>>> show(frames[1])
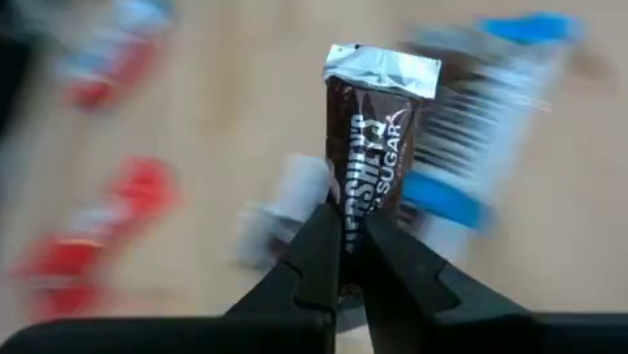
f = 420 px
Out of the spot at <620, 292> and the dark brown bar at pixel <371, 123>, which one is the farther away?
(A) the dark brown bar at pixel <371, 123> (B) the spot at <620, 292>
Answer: B
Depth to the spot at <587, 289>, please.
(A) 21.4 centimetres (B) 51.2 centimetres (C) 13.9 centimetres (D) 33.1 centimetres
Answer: C
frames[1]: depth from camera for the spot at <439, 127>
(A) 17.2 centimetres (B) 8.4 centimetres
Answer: A
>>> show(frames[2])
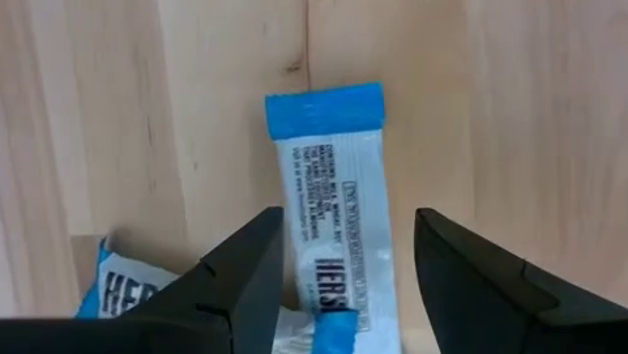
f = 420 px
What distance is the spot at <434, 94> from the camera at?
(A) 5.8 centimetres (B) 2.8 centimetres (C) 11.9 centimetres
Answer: C
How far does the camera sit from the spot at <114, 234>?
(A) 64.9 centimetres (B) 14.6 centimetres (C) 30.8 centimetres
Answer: B
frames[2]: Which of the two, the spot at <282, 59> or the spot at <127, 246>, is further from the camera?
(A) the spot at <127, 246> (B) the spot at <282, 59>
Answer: A
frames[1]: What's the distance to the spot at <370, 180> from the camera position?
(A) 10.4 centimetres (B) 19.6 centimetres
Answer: A
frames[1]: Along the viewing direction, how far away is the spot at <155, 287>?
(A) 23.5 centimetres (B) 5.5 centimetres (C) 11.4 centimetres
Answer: A
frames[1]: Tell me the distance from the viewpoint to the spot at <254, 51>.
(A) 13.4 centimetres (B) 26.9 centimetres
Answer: B
